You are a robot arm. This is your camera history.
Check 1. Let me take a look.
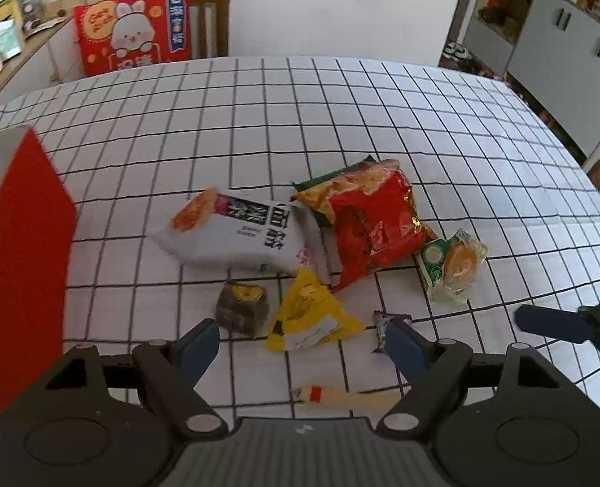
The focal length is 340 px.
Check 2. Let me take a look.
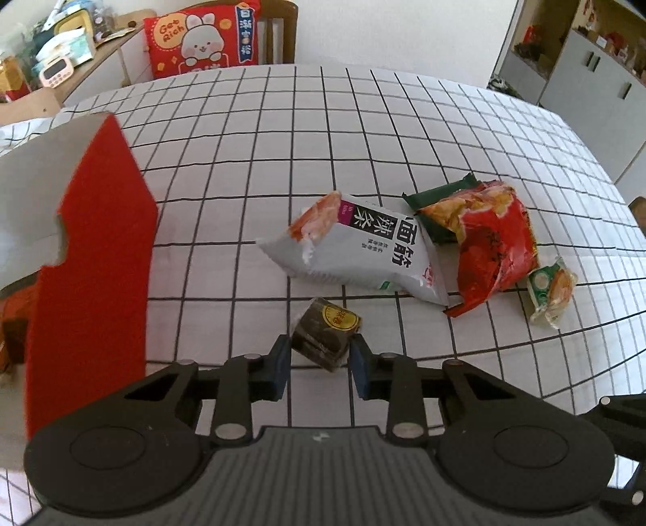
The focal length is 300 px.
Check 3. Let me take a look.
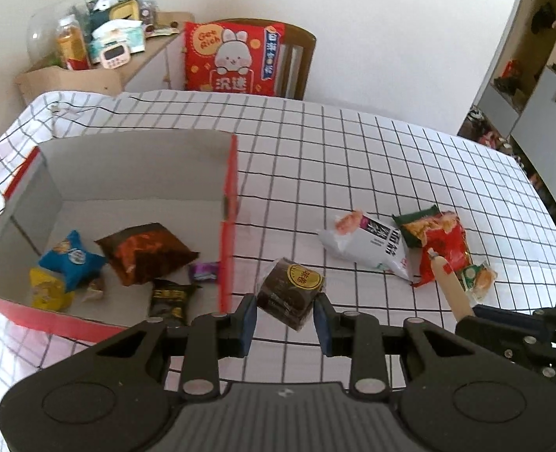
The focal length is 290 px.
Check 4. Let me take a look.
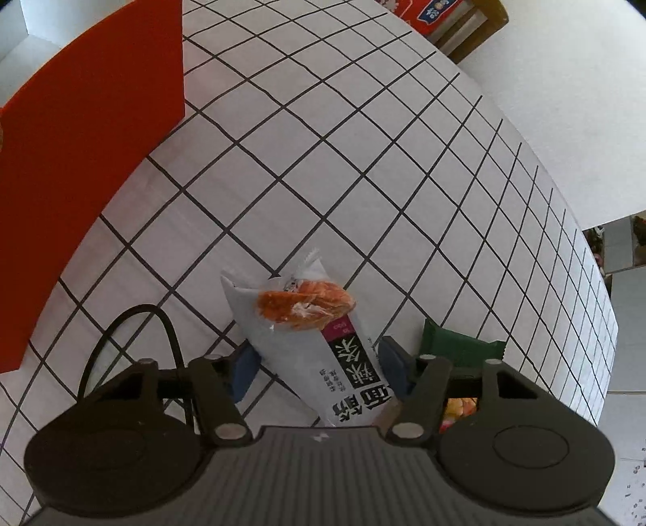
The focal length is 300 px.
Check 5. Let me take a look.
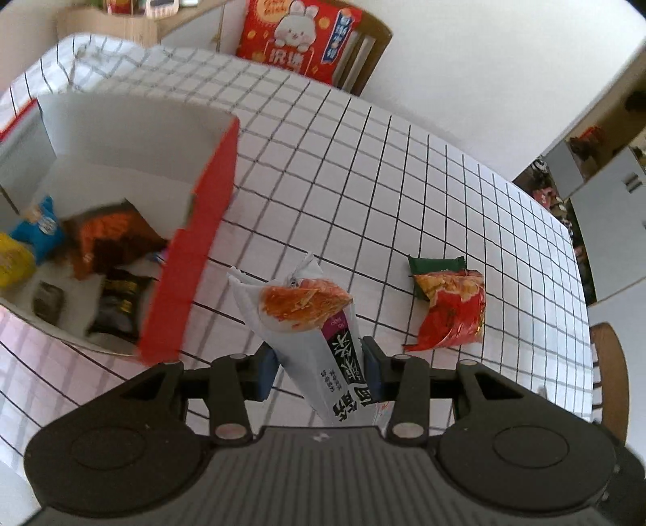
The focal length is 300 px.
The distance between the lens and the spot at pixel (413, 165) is 0.423 meters.
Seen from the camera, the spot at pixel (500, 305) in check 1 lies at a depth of 0.248 meters.
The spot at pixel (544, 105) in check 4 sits 0.629 meters from the camera.
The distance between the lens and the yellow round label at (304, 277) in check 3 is 0.145 meters.
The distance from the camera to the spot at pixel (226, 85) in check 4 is 0.179 meters.
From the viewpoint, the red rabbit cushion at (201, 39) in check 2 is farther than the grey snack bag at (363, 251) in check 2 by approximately 0.440 meters.
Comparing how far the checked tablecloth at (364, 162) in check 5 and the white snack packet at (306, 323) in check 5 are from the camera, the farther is the checked tablecloth.
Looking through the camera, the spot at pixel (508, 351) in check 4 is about 0.222 meters away.
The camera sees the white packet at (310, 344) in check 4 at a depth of 0.126 meters.
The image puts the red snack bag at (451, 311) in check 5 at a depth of 0.265 meters.
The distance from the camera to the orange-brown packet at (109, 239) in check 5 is 0.204 meters.
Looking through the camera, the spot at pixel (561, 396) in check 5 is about 0.333 meters away.
